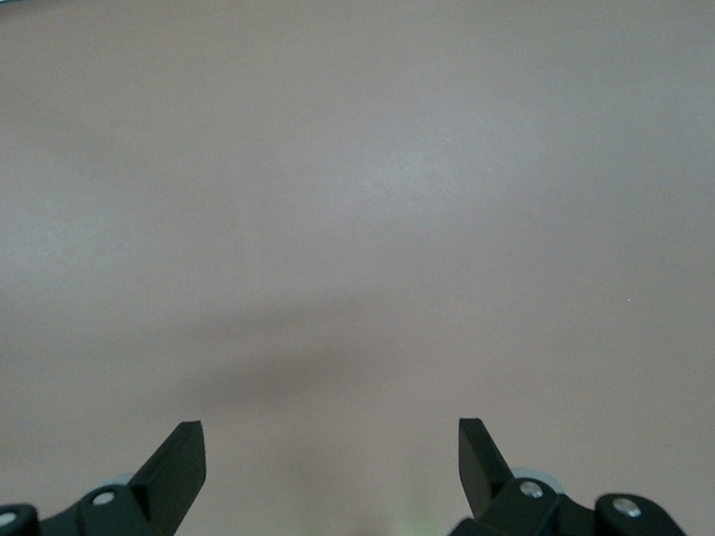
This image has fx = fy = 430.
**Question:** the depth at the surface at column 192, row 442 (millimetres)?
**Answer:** 142 millimetres

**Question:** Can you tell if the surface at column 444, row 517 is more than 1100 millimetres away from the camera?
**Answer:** no

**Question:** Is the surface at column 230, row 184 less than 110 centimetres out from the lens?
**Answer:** yes

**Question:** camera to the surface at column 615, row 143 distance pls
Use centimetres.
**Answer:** 63.4 centimetres

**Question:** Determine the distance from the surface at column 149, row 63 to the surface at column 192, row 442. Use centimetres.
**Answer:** 65.6 centimetres

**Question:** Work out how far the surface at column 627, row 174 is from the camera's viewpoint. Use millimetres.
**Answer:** 638 millimetres

